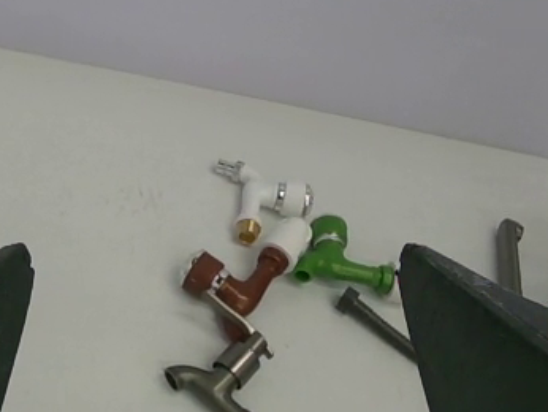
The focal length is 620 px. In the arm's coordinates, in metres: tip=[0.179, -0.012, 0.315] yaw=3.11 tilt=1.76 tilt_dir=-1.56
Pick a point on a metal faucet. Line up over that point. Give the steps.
Metal faucet: pixel (236, 365)
Where the gripper would land: below the picture
Offset right in the picture ~ 0.083 m
Offset up in the picture ~ 0.172 m
Picture right, in the arm's axes = (cos(yaw), sin(yaw)) = (cos(3.11), sin(3.11)) = (-1.000, 0.032)
Picture up, in the arm's axes = (-sin(yaw), cos(yaw)) = (-0.032, -1.000)
Move = offset right * picture right + offset up * picture up = 0.083 * (-1.000, 0.032) + 0.172 * (-0.032, -1.000) = (-0.089, -0.169) m
New position = tip + move = (0.179, -0.012) + (-0.089, -0.169) = (0.090, -0.181) m
Distance to move = sqrt((-0.089)**2 + (-0.169)**2) = 0.191 m
Lined up before moving (within 0.02 m)? 0.191 >= 0.02, so no
